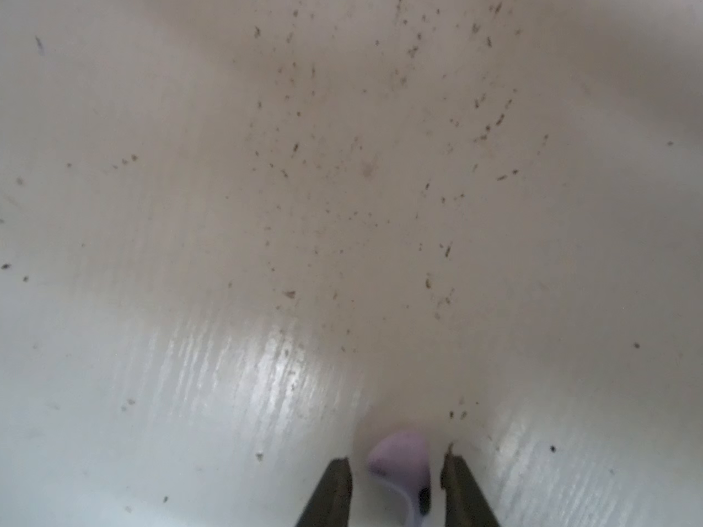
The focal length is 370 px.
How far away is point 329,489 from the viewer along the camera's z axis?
80mm

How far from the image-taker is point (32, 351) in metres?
0.11

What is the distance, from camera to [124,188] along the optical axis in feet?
0.34

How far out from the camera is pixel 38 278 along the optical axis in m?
0.11

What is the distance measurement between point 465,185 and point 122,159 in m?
0.09

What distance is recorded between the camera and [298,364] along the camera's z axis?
4.08 inches

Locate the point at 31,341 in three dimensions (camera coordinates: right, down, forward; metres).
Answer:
(-0.086, 0.020, 0.112)

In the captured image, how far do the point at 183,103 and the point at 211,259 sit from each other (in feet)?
0.12

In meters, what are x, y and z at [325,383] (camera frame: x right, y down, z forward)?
(-0.006, 0.031, 0.103)

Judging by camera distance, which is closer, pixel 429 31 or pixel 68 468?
pixel 429 31

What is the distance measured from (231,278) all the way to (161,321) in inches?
0.89

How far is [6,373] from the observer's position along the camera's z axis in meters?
0.11

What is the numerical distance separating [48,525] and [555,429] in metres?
0.14

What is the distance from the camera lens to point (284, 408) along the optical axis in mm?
105

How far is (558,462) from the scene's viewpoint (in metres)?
0.10

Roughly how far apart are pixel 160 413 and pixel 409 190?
89mm

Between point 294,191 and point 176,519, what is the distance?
93 mm

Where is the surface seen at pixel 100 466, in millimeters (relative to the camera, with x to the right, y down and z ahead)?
(-69, 53, 112)

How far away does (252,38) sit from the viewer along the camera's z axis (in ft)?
0.32
